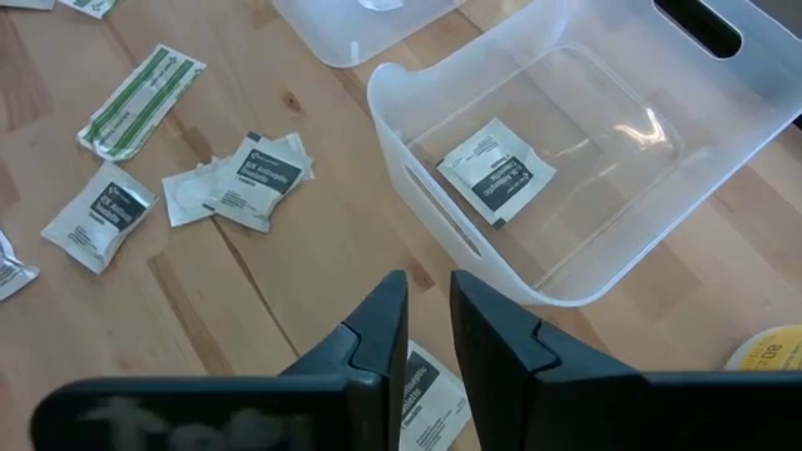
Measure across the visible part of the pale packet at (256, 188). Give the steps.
Physical size: about 6.7 cm
Edge pixels: (235, 221), (293, 134)
Size in pixels = sqrt((293 - 235)^2 + (221 - 134)^2) = 105 px
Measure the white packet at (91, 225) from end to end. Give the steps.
Physical size: about 5.6 cm
Edge pixels: (70, 254), (130, 177)
Size in pixels = sqrt((130 - 70)^2 + (254 - 177)^2) = 98 px
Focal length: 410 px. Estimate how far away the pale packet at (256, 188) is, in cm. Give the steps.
Distance from the camera = focal length * physical size / size in pixels = 410 * 6.7 / 105 = 26.2 cm
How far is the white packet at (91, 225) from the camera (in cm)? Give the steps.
Distance from the camera = focal length * physical size / size in pixels = 410 * 5.6 / 98 = 23.4 cm
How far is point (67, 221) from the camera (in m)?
0.244
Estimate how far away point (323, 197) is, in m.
0.256
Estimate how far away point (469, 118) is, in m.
0.275
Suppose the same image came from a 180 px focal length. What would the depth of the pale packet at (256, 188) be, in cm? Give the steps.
Distance from the camera = focal length * physical size / size in pixels = 180 * 6.7 / 105 = 11.5 cm
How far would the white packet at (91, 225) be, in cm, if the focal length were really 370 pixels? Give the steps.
Distance from the camera = focal length * physical size / size in pixels = 370 * 5.6 / 98 = 21.1 cm
